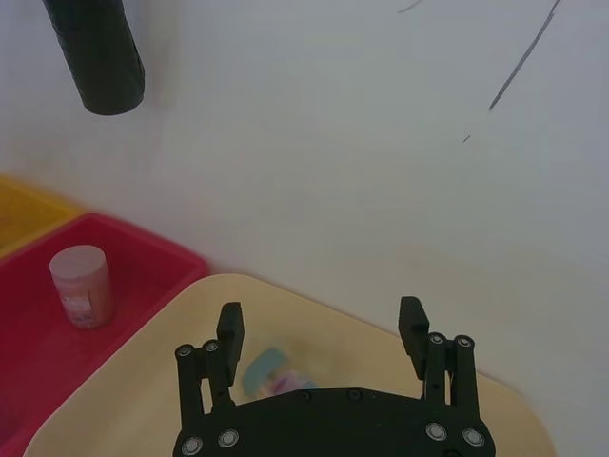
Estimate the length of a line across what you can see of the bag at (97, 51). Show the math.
True span: about 5.1 cm
Opposite edges: (67, 63), (133, 37)
Apparent span = sqrt((133 - 67)^2 + (63 - 37)^2) = 71 px
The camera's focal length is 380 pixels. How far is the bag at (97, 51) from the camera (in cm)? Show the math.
Distance = focal length * true span / apparent span = 380 * 5.1 / 71 = 27.3 cm
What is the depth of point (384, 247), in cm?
32.3
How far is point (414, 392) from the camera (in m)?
0.37
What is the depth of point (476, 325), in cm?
32.2
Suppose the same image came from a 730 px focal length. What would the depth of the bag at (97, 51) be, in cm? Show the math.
Distance = focal length * true span / apparent span = 730 * 5.1 / 71 = 52.4 cm
